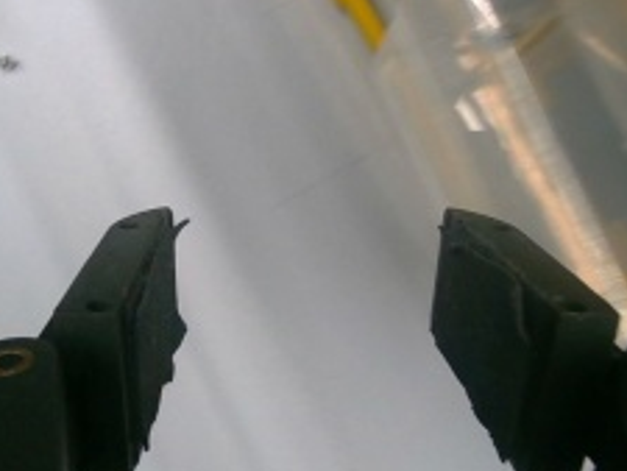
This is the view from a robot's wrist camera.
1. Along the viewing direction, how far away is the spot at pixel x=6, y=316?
37.5 cm
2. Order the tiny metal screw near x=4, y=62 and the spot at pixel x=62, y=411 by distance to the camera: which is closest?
The spot at pixel x=62, y=411
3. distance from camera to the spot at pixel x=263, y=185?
40.6 cm
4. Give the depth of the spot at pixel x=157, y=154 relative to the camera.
39.9 cm
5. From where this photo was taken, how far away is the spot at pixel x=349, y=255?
40.9 cm
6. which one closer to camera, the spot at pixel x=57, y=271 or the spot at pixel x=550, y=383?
The spot at pixel x=550, y=383
